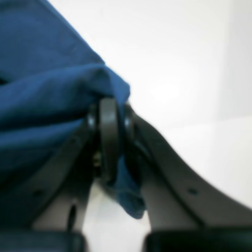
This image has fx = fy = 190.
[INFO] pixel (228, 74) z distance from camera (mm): 270
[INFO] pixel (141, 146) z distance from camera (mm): 83
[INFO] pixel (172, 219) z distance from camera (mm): 62
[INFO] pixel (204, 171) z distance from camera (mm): 244
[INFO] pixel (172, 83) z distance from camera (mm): 250
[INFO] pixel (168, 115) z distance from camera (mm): 244
